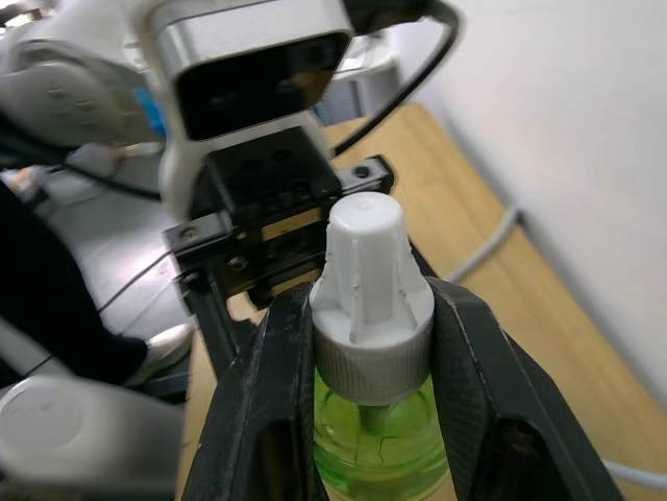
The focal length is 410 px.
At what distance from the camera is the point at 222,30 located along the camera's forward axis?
0.081m

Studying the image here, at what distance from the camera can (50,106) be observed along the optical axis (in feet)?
0.597

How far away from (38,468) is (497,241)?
0.400 metres

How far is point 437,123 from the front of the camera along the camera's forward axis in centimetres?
51.6

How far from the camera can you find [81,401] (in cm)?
33.9

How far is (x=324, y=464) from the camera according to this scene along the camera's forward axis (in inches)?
4.02

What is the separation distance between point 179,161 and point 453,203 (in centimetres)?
31.9

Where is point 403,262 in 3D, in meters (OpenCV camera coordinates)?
(0.014, 0.002, 0.078)

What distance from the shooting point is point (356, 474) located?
0.102m

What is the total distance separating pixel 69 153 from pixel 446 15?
200 millimetres

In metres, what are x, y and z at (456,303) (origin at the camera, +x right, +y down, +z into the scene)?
(0.024, 0.010, 0.077)

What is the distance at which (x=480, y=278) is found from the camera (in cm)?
32.5

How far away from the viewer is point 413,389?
0.280ft

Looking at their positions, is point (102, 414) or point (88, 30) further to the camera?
point (102, 414)

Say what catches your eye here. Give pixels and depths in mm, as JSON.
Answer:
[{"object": "white cap", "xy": [368, 303], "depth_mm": 77}]

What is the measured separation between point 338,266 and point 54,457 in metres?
0.348

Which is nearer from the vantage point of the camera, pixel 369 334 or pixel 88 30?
pixel 369 334

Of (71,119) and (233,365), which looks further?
(71,119)
